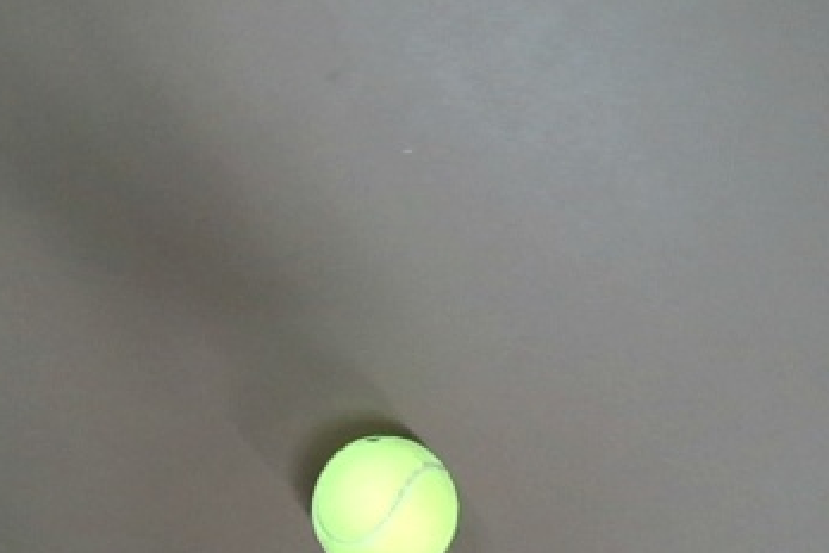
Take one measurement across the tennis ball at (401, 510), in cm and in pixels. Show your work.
True size ≈ 6.6 cm
Opposite edges: (313, 510), (458, 510)
Size in the image = 458 − 313 = 145 px
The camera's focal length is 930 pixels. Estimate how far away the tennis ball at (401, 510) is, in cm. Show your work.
Depth = focal length × true size / size in the image = 930 × 6.6 / 145 = 42.3 cm
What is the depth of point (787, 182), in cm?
42.5
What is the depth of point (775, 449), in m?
0.457
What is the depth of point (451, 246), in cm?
43.0
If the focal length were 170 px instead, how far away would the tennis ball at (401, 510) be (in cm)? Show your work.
Depth = focal length × true size / size in the image = 170 × 6.6 / 145 = 7.7 cm
